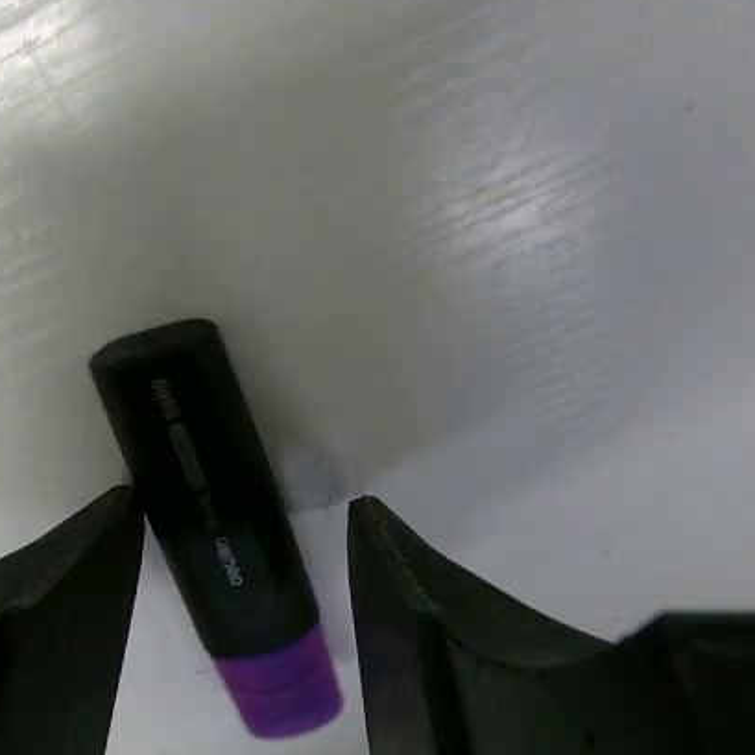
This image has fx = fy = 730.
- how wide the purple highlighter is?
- The real-world width of the purple highlighter is close to 2.5 cm.
